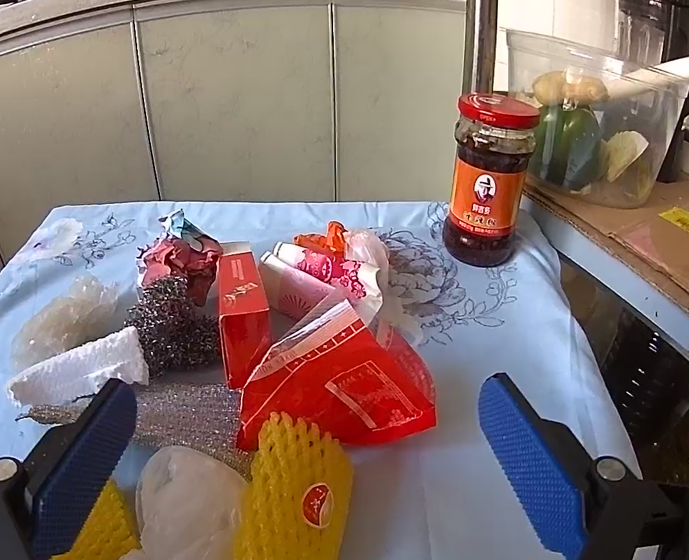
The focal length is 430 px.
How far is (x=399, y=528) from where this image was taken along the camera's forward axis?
17.6cm

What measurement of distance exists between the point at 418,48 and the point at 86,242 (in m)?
0.822

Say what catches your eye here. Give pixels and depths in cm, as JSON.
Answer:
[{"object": "light blue cloth", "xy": [444, 527], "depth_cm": 17.5}, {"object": "white plastic bag", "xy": [185, 514], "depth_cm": 13.4}, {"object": "metal shelf", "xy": [652, 290], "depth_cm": 29.5}, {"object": "red box", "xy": [244, 317], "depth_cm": 19.0}, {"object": "red wrapper", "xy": [341, 382], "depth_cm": 19.9}, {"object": "red-lidded sauce jar", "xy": [489, 178], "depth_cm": 30.7}]

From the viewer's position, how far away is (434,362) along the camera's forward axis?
0.269 meters

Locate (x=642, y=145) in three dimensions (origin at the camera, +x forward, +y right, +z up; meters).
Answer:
(0.354, 0.319, 0.134)

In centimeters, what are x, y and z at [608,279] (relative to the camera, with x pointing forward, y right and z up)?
(34.2, 24.5, -0.3)

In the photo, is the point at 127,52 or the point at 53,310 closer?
the point at 53,310

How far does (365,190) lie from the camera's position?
39.92 inches

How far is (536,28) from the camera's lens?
0.720 meters

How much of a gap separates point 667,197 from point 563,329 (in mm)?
305

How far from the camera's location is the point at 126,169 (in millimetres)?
747

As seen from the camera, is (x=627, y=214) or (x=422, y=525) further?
(x=627, y=214)

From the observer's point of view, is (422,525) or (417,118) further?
(417,118)

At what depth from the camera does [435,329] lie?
0.294m

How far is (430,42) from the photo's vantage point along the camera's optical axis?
866 millimetres

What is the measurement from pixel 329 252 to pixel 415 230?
0.120 m

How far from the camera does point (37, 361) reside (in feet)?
0.696

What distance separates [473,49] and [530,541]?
1.534ft
